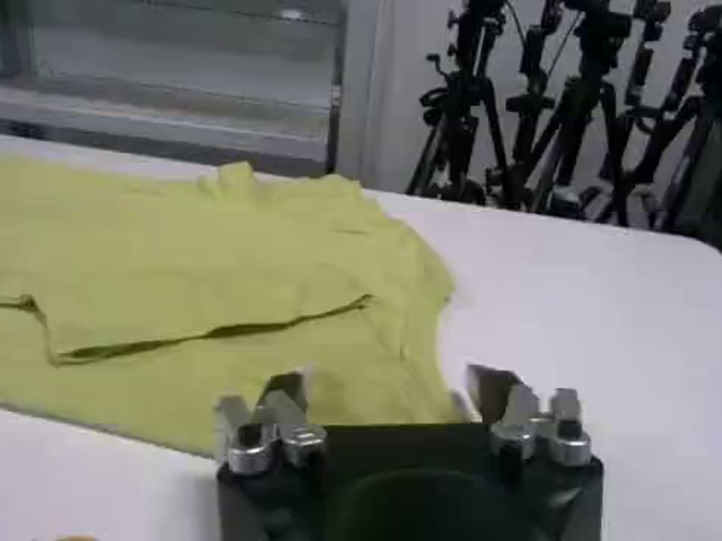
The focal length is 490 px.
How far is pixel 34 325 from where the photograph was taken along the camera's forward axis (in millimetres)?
260

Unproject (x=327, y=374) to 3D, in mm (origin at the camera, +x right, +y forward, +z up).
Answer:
(-17, 244, -52)

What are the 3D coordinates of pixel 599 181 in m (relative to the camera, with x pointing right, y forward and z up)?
(0.615, 1.230, 0.229)

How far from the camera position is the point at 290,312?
29.1 centimetres

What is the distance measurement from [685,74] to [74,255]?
52.66 inches

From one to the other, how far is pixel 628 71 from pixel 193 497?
4.702 feet

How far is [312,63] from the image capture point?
1.27m

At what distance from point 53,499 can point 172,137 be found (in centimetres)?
96.3

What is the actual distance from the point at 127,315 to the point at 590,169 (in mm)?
1252

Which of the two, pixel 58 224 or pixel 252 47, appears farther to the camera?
pixel 252 47

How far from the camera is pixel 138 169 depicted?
1.697ft

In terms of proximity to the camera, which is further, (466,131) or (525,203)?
(525,203)

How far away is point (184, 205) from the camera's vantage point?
0.43 m

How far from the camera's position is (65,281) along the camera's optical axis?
29.7 centimetres

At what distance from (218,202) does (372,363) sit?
26.3cm

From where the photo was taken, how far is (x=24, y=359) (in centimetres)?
23.4

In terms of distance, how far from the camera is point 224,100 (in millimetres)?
1273

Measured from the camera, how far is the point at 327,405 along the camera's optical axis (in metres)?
0.22

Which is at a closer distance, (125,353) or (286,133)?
(125,353)

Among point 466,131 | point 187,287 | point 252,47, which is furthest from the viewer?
point 252,47

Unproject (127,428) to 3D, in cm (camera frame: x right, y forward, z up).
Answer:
(-9.5, 20.0, -6.4)

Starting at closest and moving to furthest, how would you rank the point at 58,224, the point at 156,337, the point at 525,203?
the point at 156,337 < the point at 58,224 < the point at 525,203

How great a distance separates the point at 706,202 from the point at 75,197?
1.19 metres
